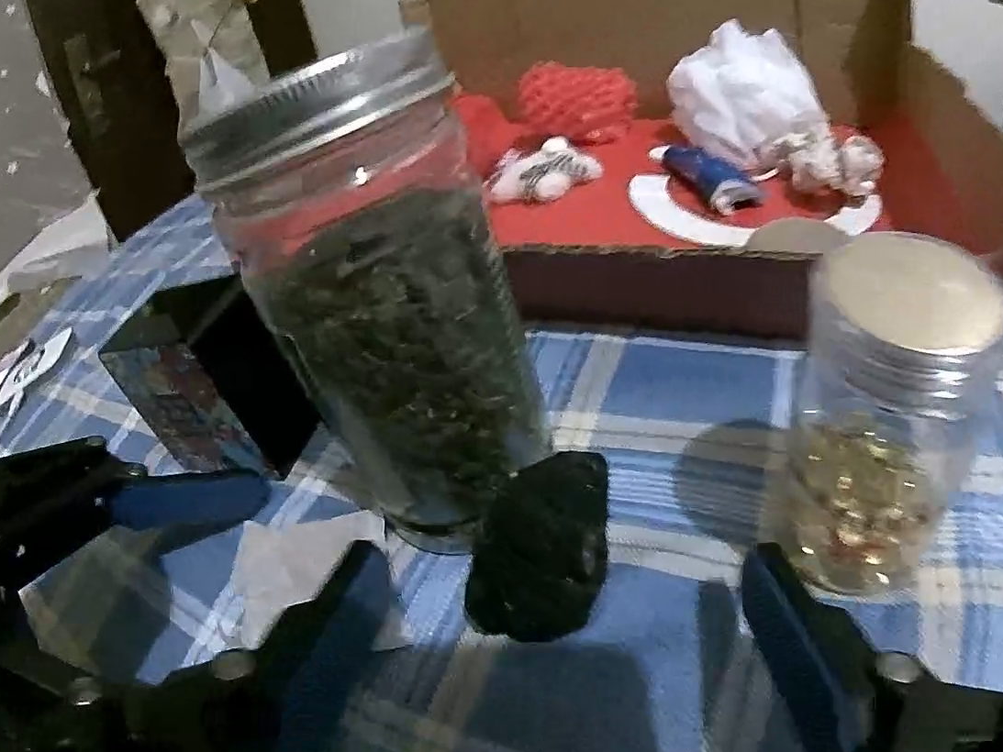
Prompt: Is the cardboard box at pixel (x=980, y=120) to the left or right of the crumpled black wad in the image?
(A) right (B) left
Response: (A) right

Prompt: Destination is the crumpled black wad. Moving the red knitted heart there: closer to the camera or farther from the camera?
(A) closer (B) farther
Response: (A) closer

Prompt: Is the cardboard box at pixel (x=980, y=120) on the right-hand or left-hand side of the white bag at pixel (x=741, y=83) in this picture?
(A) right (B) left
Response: (A) right

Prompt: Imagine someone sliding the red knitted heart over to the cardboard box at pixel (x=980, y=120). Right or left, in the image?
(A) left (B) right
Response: (B) right

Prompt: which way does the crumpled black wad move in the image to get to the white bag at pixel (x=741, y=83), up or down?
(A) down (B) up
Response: (B) up

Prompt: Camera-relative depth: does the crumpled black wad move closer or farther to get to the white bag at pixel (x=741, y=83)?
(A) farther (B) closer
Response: (A) farther

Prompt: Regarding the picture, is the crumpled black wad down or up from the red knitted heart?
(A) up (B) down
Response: (B) down

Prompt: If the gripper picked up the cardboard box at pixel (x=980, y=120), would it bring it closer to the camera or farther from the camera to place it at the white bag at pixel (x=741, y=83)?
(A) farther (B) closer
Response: (A) farther

